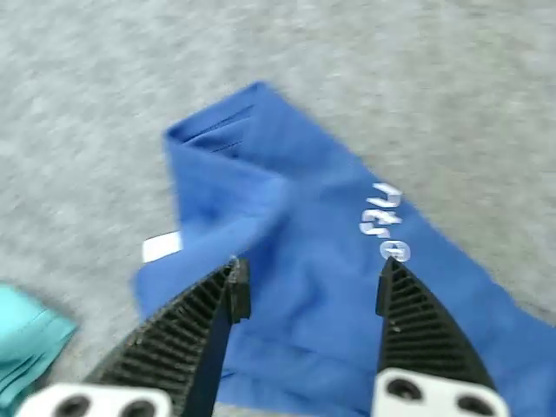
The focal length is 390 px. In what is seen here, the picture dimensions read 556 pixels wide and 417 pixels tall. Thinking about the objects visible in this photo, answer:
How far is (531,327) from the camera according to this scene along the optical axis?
0.23 meters

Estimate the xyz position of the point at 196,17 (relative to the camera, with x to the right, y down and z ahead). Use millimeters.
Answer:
(-41, -104, 221)

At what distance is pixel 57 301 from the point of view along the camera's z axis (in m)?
0.22

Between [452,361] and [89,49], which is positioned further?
[89,49]

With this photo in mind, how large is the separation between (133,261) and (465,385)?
0.18 metres

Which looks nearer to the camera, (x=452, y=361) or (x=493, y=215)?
(x=452, y=361)

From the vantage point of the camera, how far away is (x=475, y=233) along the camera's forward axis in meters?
0.24

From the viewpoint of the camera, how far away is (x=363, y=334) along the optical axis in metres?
0.23

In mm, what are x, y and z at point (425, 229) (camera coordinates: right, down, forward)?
(90, 14, 230)

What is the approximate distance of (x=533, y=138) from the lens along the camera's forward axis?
0.782 feet

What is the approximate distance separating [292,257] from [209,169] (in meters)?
0.07

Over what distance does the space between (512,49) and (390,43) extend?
0.247 ft

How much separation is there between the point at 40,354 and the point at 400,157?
0.746 feet

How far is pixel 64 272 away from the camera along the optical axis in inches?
8.63

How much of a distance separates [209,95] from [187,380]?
172mm

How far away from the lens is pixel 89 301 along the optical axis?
8.70 inches

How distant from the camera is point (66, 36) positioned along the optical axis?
8.49 inches

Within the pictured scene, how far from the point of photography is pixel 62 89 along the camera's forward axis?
0.710 feet

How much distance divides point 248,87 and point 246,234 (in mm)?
83

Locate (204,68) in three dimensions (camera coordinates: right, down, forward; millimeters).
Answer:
(-36, -76, 222)

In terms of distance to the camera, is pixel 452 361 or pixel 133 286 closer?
pixel 452 361
